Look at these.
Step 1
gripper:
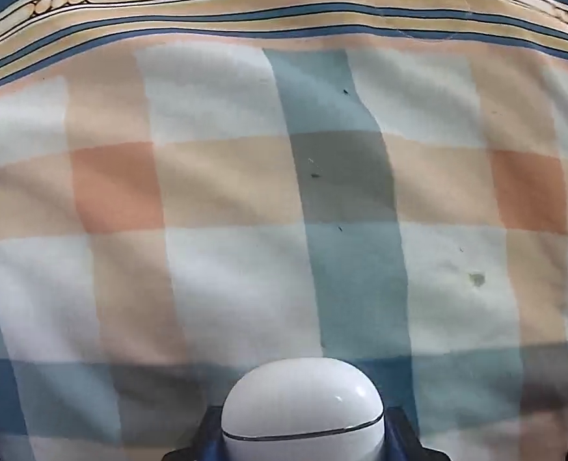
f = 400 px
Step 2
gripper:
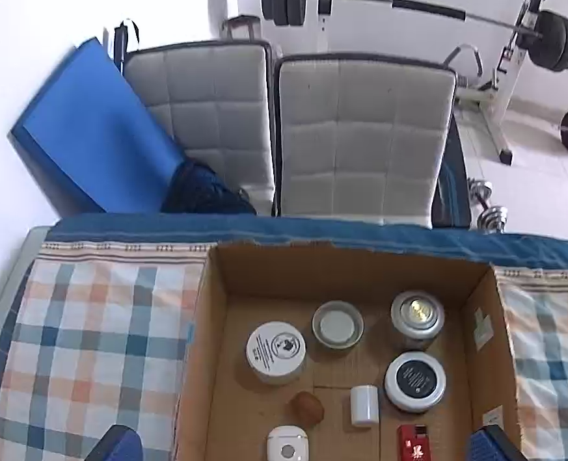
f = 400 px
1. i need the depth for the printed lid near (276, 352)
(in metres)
0.431
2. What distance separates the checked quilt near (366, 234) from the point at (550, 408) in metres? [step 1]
0.109
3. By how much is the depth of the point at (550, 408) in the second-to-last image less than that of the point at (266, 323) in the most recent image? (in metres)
0.371
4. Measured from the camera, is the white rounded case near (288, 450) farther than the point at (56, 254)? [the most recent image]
no
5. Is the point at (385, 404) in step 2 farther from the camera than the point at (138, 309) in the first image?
yes
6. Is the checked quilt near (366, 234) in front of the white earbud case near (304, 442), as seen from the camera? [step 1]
no
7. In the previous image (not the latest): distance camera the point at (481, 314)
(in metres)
0.134
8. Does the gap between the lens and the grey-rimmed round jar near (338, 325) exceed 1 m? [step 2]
no
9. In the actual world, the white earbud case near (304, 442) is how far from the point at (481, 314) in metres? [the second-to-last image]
0.086
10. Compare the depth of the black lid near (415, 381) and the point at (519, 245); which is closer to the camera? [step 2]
black lid near (415, 381)
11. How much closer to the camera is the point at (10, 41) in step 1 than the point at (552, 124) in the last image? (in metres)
2.017
